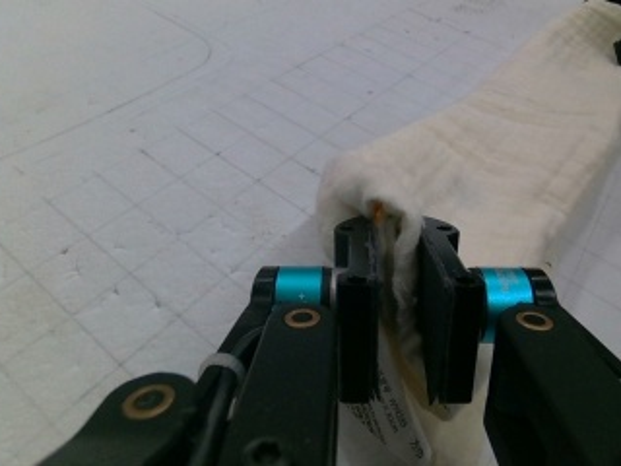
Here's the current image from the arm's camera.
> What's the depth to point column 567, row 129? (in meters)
0.186
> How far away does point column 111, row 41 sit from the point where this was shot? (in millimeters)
238
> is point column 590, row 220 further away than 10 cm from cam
Yes.
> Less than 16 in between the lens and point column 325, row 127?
Yes.
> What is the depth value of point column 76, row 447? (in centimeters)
5.0
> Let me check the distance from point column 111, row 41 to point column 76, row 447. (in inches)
9.5
